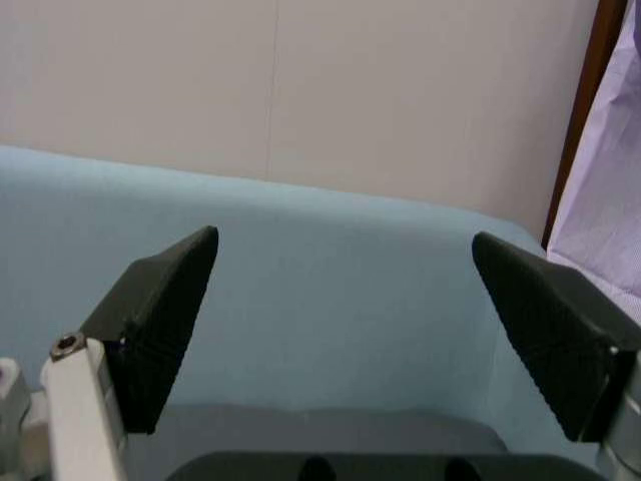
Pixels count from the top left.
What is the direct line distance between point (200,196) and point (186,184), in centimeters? 3.4cm
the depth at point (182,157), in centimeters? 67.7cm
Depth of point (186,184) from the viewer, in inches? 26.4in
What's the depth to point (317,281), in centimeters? 72.5cm
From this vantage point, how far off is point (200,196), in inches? 26.5in
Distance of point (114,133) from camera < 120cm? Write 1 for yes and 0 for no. 1
